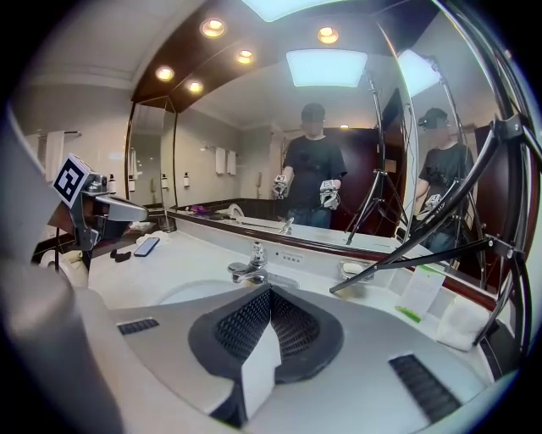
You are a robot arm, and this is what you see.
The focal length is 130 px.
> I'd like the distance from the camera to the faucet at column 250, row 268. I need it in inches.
14.1
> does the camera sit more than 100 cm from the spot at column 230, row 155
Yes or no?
Yes
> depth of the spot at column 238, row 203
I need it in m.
2.064
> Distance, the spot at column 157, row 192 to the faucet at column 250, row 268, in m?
1.490
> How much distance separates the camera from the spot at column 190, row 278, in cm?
37.5
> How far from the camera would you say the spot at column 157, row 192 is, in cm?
110.8
